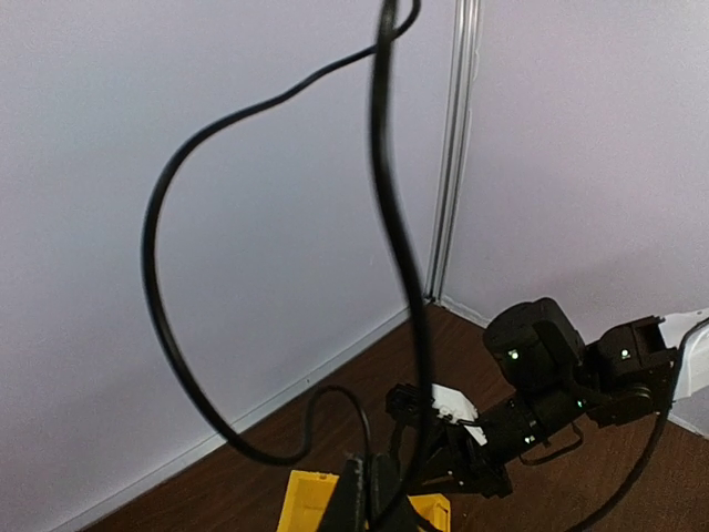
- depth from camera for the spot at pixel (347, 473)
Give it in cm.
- The camera is 8.0cm from the spot at pixel (347, 473).
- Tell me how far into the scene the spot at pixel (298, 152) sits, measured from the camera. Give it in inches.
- 16.7in.
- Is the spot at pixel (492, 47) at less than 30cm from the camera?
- no
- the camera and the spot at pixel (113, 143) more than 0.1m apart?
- yes
